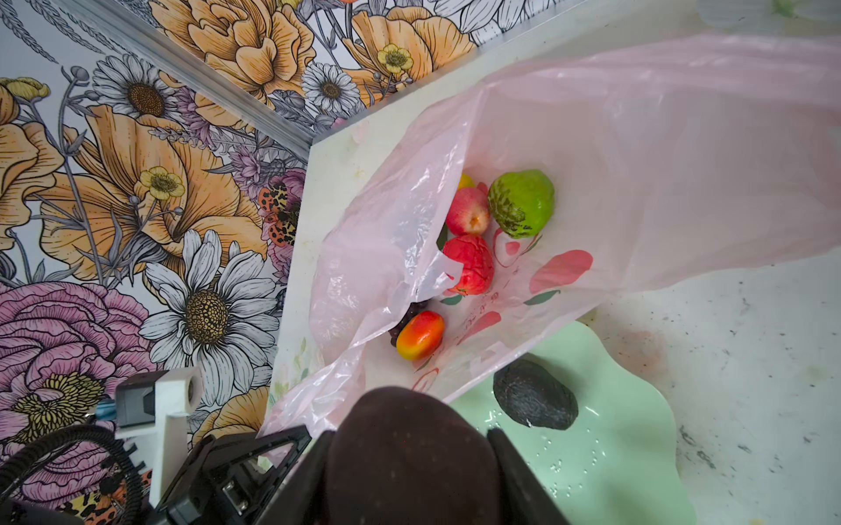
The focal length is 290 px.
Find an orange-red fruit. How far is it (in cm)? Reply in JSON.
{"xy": [418, 340], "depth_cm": 38.9}
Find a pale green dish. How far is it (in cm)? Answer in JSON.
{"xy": [602, 465], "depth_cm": 27.7}
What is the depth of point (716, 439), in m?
0.24
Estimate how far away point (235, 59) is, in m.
0.58
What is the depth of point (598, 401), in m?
0.28
